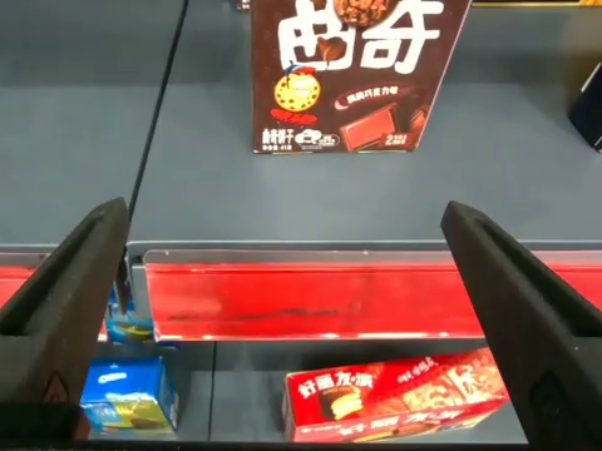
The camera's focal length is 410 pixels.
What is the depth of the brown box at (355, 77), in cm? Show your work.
True span ~ 9.0 cm
Edge pixels: (252, 77), (443, 77)
Apparent span = 443 - 252 = 191 px
Depth = focal length * true span / apparent span = 410 * 9.0 / 191 = 19.3 cm
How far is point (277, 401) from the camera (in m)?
0.551
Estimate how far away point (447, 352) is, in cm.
50.5
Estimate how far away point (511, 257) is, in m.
0.098
